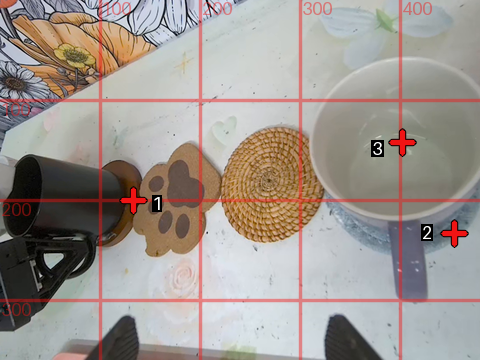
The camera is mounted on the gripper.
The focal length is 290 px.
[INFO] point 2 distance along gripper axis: 9 cm
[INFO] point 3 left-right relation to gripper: right
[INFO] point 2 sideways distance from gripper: right: 15 cm
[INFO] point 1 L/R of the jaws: left
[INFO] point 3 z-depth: 23 cm
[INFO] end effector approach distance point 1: 25 cm
